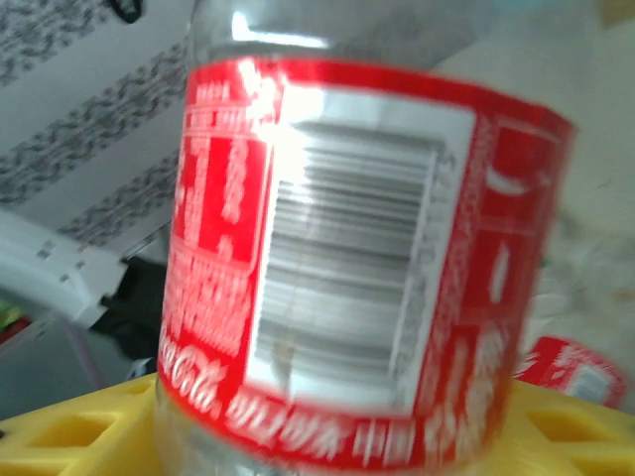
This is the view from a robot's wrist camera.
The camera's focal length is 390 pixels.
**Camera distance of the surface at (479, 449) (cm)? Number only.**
6.2

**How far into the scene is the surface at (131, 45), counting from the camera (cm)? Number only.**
54.7

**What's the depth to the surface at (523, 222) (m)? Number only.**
0.061

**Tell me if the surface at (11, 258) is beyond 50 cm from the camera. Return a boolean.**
false

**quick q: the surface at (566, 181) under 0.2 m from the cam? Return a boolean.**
false

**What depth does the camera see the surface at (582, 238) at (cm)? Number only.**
37.8

